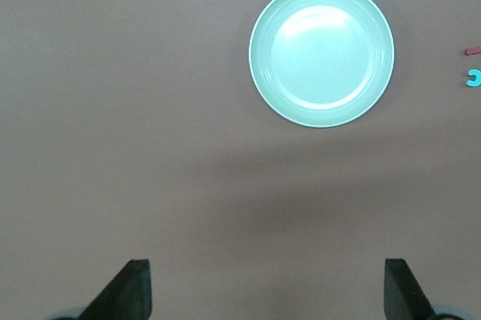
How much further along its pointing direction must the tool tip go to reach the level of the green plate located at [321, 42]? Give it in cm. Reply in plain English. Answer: The along-axis distance from the fingertips to the green plate located at [321, 42] works out to 40.3 cm.
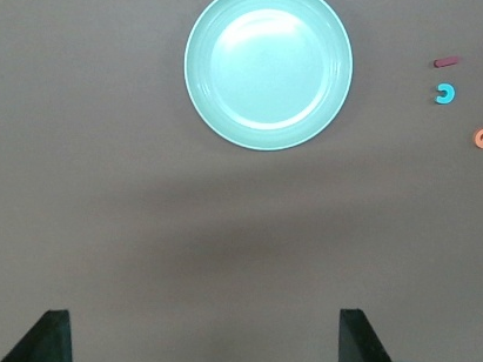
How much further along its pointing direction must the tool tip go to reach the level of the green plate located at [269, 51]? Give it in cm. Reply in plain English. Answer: The along-axis distance from the fingertips to the green plate located at [269, 51] works out to 39.9 cm.
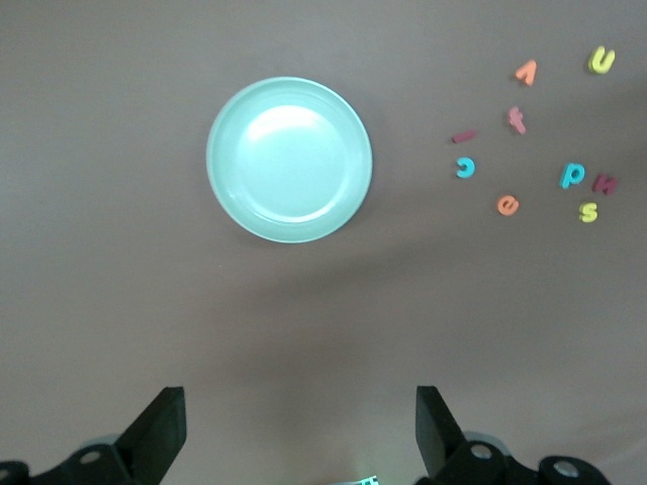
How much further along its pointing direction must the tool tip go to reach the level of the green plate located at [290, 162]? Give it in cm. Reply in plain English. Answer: The along-axis distance from the fingertips to the green plate located at [290, 162] works out to 34.0 cm.
